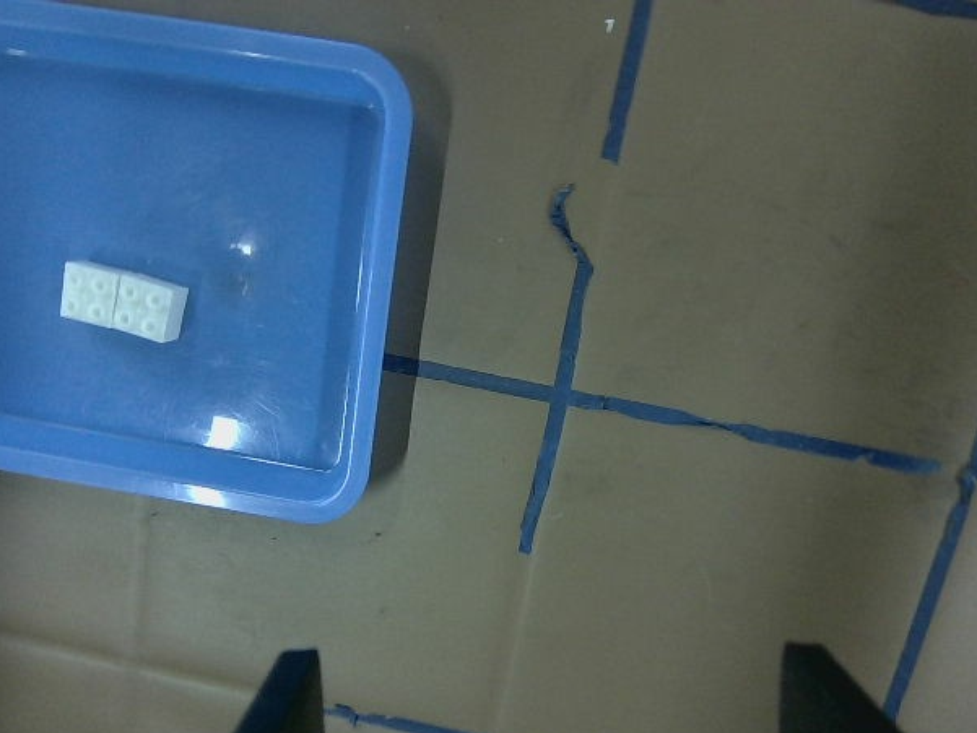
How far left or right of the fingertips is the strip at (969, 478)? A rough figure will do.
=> right: 26 centimetres
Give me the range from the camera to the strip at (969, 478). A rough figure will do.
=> 43 centimetres
